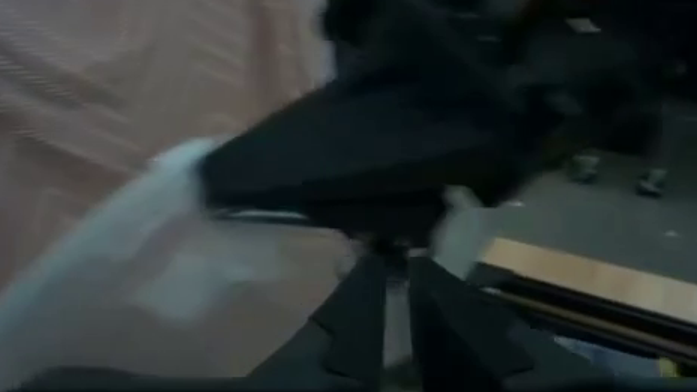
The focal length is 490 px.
(1) Looking at this photo, would you say pixel 678,165 is nearer to the camera than pixel 182,134? (yes/no)
Solution: no
(2) Is the separation between pixel 184,156 and the camera under 6 cm? (yes/no)
Solution: no
(3) Tell me how far into the scene pixel 365,122 sits, measured from the camera.
Solution: about 13.2 cm
(4) Find the distance between pixel 400,90 and the camera.
Solution: about 13.9 cm
(5) Now determine: pixel 621,241 or pixel 371,218, which is farther from the camera?
Solution: pixel 621,241
(6) how far apart pixel 184,156 and pixel 371,218
Solution: about 5.6 cm
